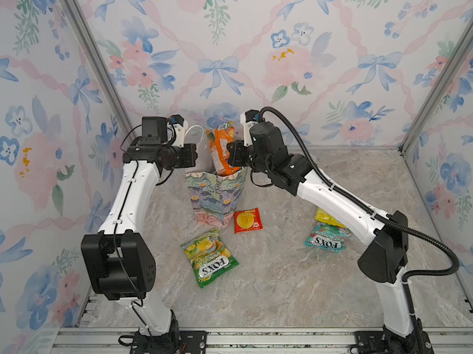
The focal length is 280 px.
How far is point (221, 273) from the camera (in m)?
0.870
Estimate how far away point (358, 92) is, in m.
1.060
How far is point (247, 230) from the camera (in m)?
0.973
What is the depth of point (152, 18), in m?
0.862
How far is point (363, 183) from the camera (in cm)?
111.8
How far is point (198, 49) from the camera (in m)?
0.938
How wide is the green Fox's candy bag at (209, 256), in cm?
11.8
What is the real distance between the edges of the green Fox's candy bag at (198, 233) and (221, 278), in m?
0.163
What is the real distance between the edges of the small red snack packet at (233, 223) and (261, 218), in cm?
9.9
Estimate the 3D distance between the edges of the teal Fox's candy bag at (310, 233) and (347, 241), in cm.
11.7
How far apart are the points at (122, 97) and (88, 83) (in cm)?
15.2
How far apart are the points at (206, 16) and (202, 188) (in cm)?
53.2
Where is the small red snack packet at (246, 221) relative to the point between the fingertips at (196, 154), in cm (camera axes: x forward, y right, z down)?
11.6, 15.3, 22.5
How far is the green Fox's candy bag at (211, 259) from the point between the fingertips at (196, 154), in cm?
33.3
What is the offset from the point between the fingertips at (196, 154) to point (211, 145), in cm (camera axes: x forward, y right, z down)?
-2.0, 5.1, -2.6
